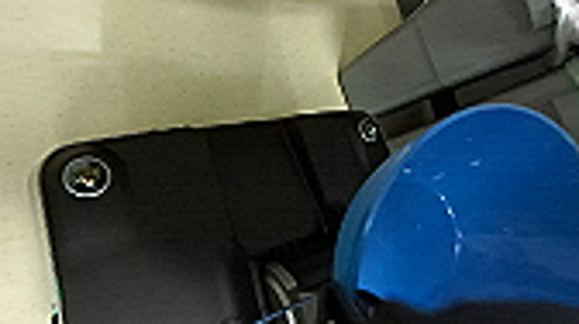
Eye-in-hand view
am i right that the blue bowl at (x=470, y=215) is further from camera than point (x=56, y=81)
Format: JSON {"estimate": false}
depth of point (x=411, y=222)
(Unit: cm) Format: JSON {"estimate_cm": 19}
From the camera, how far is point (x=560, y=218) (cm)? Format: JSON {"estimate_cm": 18}
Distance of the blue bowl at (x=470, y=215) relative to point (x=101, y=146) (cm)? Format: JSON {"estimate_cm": 45}
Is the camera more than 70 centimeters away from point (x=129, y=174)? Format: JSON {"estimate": false}
